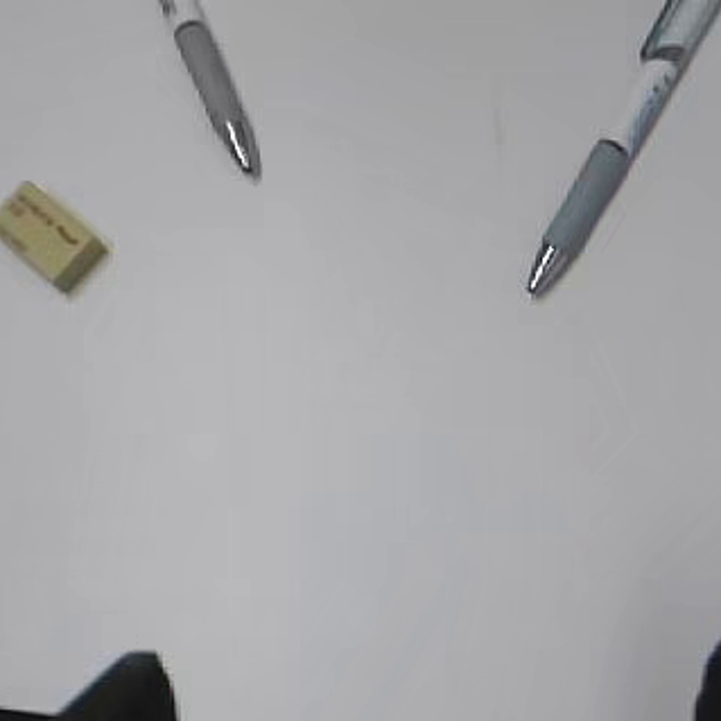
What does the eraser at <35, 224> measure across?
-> 2.2 cm
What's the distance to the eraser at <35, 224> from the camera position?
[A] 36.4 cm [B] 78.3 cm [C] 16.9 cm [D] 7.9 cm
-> [A] 36.4 cm
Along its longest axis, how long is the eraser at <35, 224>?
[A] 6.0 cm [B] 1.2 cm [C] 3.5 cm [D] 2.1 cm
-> [C] 3.5 cm
